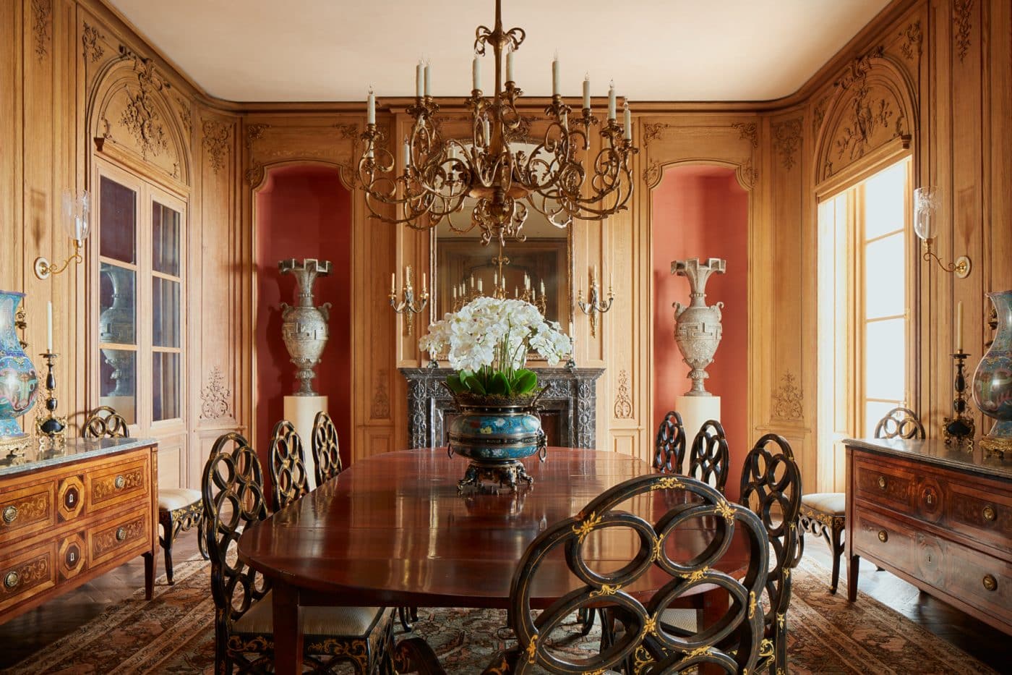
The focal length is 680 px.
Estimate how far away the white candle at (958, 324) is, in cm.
305.3
